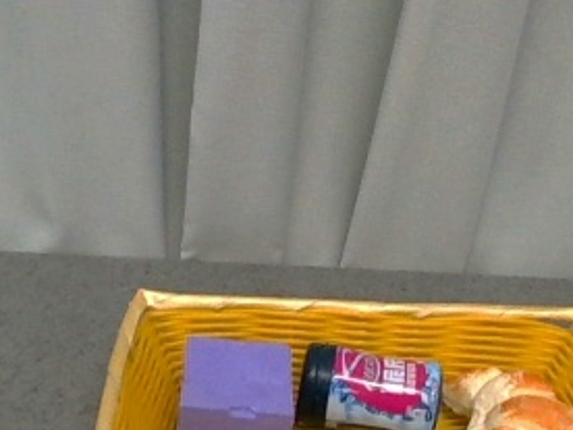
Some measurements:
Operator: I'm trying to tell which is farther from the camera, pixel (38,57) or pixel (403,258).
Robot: pixel (403,258)
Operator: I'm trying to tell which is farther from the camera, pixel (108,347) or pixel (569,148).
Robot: pixel (569,148)
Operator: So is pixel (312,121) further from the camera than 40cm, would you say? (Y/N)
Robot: Y
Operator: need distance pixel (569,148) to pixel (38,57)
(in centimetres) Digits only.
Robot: 38.2
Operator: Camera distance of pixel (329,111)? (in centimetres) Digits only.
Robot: 60.0
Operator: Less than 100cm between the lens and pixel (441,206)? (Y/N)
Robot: Y
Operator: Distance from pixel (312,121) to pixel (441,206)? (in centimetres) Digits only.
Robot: 12.0
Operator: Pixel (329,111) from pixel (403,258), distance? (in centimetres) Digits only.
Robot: 13.8
